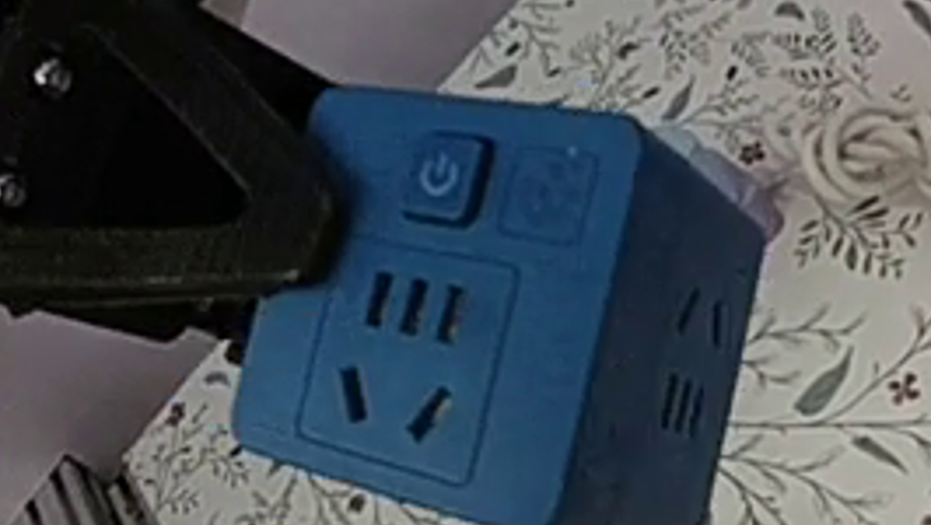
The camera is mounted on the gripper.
Does the blue cube socket measure less than 10 cm in width? Return a boolean.
true
Regarding the picture, is the blue cube socket down or up from the power button?
down
